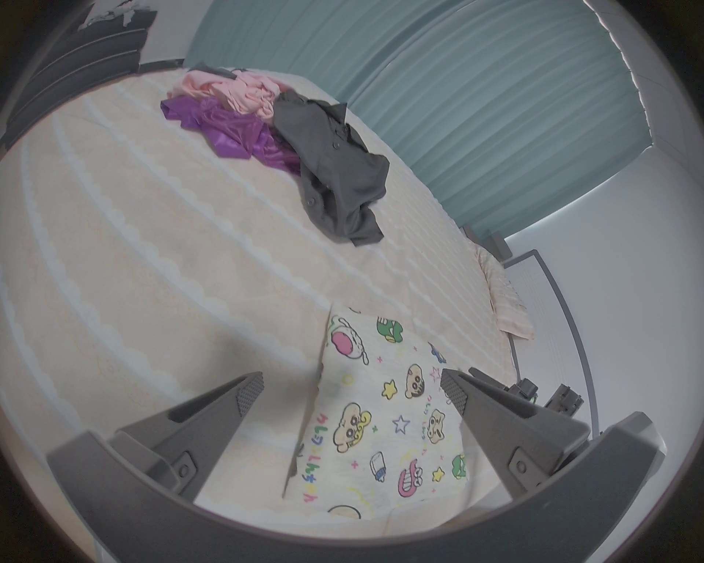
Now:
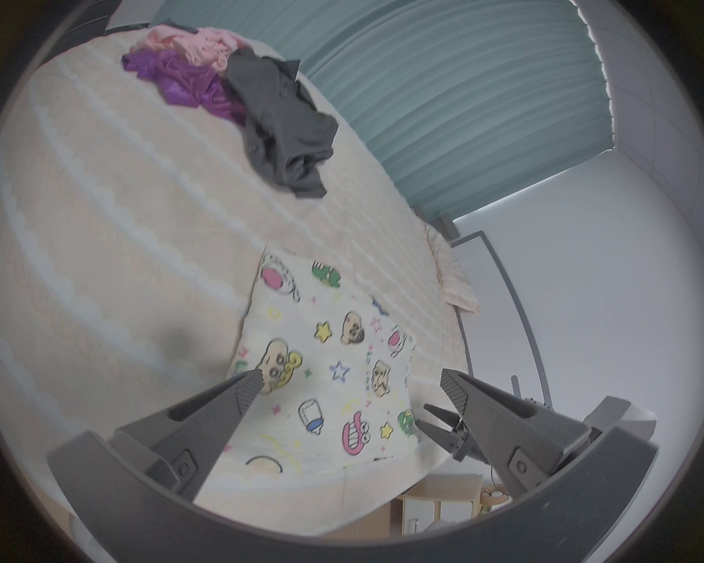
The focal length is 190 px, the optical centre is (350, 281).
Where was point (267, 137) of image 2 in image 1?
[324, 189]
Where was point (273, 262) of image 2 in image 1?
[342, 325]
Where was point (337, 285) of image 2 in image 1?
[400, 339]
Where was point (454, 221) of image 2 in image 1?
[506, 240]
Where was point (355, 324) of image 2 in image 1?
[417, 377]
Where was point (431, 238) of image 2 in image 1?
[483, 261]
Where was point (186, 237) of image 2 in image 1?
[257, 305]
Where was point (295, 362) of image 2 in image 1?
[365, 421]
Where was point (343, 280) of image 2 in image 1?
[404, 331]
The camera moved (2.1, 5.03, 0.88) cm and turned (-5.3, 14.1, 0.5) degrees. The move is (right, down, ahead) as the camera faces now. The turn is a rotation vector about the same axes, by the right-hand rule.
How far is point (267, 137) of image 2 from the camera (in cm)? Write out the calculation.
Same point in image 1: (324, 189)
Lens distortion: too large to triangulate
Depth ≈ 21.3 cm
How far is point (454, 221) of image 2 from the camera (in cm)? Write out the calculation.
Same point in image 1: (506, 240)
Lens distortion: too large to triangulate
Depth ≈ 170.9 cm
